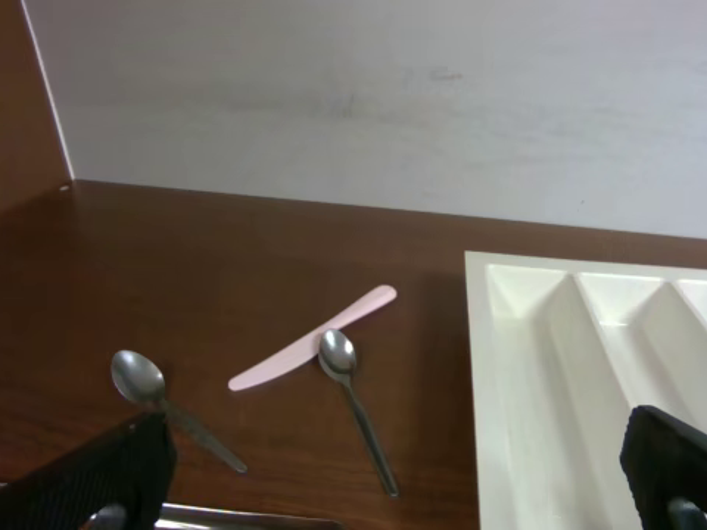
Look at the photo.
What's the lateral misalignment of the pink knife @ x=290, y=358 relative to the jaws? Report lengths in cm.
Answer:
9 cm to the left
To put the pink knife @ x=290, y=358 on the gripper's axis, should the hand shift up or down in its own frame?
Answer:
down
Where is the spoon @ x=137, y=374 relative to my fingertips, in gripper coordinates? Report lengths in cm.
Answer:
18 cm to the left / 13 cm down / 18 cm forward
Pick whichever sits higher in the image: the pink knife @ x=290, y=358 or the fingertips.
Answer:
the pink knife @ x=290, y=358
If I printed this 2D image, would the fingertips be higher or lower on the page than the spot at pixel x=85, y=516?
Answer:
higher
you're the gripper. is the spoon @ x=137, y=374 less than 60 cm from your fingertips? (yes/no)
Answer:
yes
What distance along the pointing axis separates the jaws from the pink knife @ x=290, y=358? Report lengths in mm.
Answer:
225 mm
